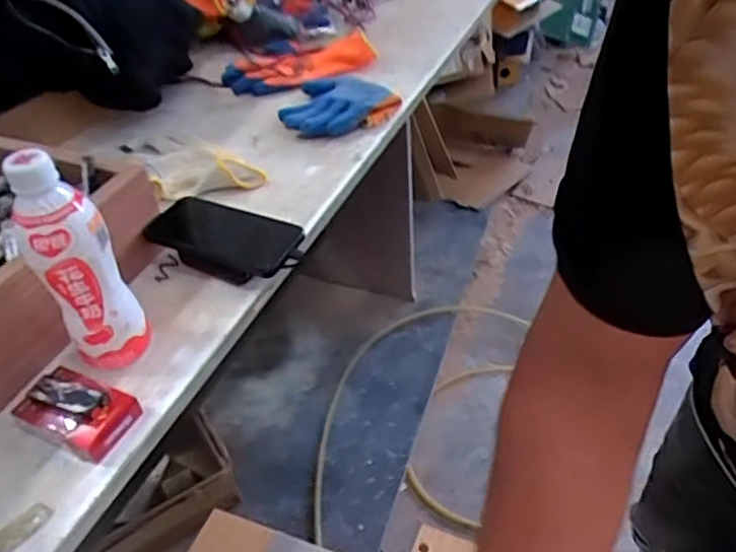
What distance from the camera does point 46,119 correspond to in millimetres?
834

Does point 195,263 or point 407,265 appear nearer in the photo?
point 195,263

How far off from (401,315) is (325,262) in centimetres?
27.4

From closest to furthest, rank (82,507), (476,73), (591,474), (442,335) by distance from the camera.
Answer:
(591,474), (82,507), (442,335), (476,73)

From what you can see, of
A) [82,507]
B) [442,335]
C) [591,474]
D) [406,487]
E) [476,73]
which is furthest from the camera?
[476,73]

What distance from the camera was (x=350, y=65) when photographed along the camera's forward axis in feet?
3.222

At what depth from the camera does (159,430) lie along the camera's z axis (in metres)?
0.525

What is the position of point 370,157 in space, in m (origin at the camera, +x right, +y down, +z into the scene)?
(0.003, -0.155, 0.816)

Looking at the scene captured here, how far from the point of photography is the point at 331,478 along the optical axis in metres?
1.317

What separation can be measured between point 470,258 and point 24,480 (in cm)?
145.9

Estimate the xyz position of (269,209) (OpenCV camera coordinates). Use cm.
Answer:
(-11.1, -7.5, 70.6)

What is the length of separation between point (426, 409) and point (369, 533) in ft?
1.009

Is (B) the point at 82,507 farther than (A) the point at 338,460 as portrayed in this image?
No

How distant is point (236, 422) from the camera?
55.46 inches

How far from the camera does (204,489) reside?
115.2 cm

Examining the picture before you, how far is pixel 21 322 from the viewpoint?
0.539 meters

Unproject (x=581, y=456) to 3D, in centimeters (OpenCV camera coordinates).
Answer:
(12.9, 10.9, 37.8)

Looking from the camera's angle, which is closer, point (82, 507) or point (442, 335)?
point (82, 507)

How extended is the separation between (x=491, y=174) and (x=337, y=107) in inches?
65.26

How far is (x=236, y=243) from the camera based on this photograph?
2.061 ft

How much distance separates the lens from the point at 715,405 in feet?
1.850

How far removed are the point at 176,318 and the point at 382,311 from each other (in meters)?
1.046

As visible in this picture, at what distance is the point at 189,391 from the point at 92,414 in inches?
3.15
